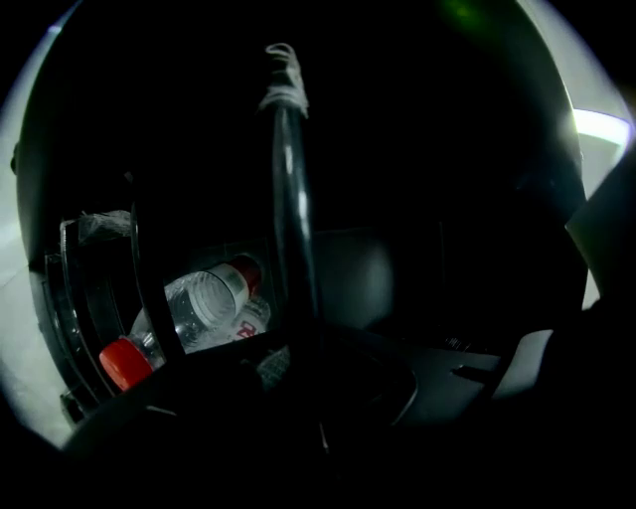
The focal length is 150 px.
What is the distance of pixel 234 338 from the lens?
15.2 cm

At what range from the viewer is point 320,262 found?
308 mm

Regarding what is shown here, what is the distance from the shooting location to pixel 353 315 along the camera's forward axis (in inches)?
12.56

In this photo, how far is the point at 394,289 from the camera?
0.326m

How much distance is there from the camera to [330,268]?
0.310 metres

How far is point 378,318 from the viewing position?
1.065ft

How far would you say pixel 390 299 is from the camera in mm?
326
